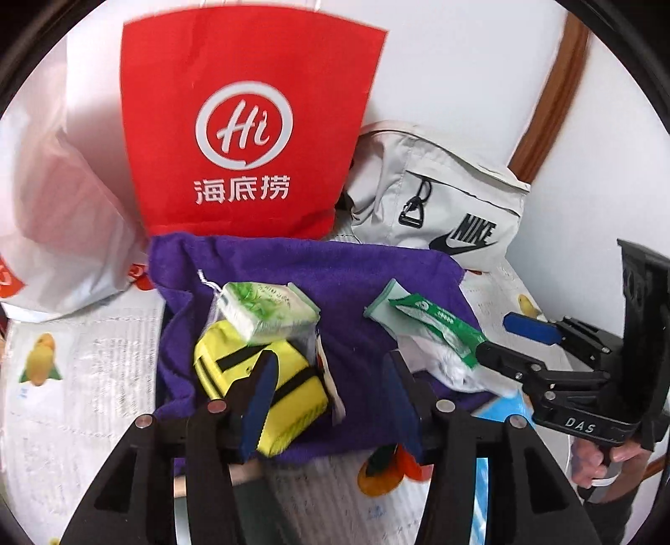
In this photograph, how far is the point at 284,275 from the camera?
0.917 ft

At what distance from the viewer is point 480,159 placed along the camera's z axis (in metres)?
0.30

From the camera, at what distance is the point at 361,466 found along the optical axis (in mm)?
183

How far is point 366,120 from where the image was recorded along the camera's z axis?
32.4 centimetres

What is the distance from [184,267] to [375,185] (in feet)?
0.79

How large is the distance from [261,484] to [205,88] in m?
0.28

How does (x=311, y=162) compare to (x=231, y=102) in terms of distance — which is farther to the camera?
(x=311, y=162)

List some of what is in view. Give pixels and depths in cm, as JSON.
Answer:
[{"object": "fruit-print sachet", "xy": [329, 377], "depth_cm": 18.5}, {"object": "white glove", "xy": [436, 359], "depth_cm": 23.3}]

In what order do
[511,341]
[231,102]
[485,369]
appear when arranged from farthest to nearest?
[511,341], [485,369], [231,102]

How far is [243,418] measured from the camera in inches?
2.79

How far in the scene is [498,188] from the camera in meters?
0.32

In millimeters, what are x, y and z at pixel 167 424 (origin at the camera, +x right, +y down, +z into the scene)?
(-56, 46, 66)

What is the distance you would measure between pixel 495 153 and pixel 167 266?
65.3 cm

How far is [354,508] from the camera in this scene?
158mm

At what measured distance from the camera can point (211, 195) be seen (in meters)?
0.22

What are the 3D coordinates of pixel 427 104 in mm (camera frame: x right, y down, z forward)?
(159, -307, 319)

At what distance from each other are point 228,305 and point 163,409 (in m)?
0.10

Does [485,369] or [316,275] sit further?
[316,275]
